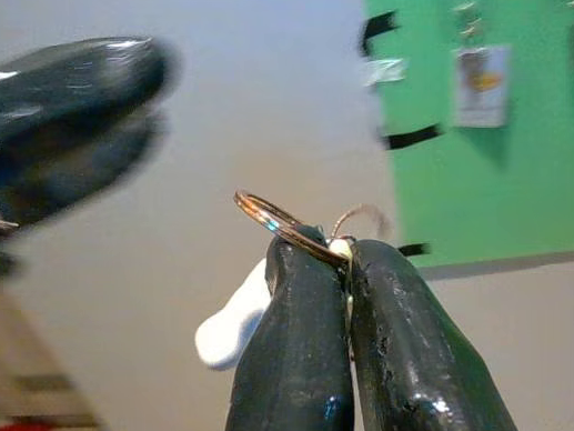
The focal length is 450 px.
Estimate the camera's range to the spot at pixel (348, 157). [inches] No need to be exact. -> 21 in.
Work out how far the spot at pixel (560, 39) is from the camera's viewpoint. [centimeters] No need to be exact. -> 42 cm.
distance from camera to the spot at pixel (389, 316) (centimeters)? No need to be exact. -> 7 cm.
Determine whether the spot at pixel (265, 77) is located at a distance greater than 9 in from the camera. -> Yes.
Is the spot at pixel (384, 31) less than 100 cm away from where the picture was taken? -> Yes.
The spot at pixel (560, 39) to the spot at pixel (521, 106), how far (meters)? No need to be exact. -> 0.07 m.
